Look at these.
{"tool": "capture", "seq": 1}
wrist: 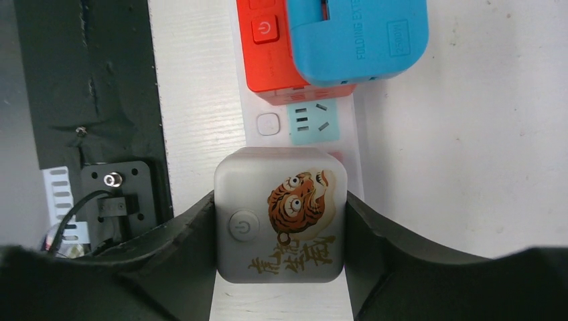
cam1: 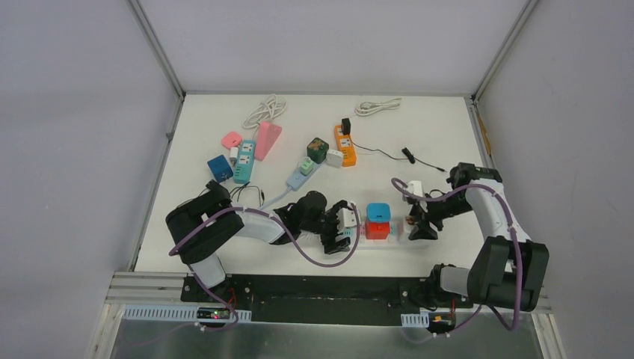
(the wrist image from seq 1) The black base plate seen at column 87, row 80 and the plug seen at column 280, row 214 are 9.3 inches apart.
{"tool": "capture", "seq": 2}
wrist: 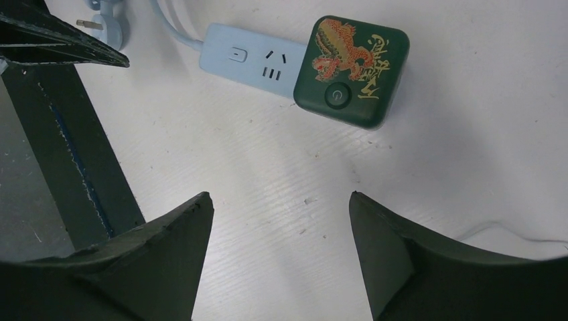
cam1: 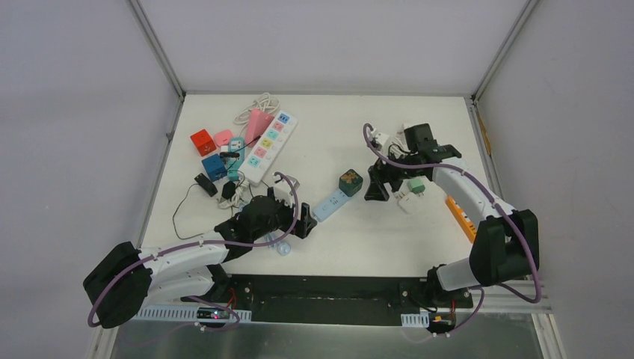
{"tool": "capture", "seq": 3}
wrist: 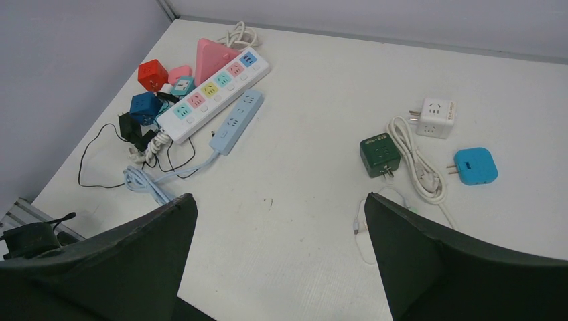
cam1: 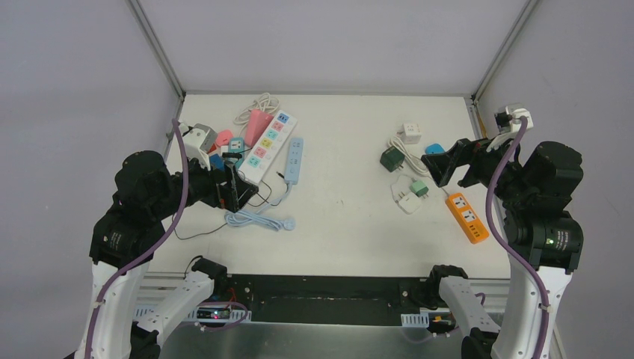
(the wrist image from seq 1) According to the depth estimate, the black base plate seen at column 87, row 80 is 9.9 inches from the camera.
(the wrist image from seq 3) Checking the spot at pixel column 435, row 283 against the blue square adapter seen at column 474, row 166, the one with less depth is the spot at pixel column 435, row 283.
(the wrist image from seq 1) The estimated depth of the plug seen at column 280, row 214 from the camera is 4.7 inches.
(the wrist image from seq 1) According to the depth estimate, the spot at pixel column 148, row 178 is 10.1 inches from the camera.
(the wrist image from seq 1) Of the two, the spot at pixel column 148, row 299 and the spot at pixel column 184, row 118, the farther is the spot at pixel column 184, row 118.
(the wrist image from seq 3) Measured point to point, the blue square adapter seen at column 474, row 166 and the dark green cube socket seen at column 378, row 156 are 6.6 inches apart.
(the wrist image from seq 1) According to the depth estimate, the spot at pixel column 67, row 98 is 10.1 inches from the camera.
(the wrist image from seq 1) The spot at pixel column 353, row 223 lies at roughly 4.6 inches from the camera.
